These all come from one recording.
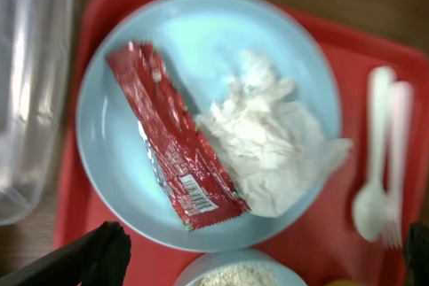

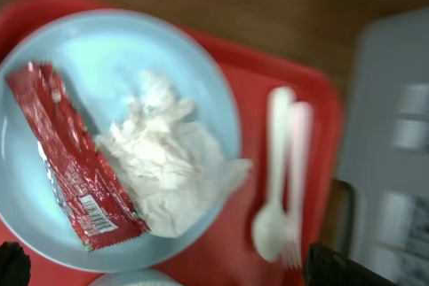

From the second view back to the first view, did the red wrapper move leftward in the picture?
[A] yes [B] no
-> [B] no
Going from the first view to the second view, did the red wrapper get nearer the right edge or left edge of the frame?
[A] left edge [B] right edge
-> [A] left edge
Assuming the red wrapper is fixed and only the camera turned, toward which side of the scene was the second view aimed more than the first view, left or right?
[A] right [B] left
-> [A] right
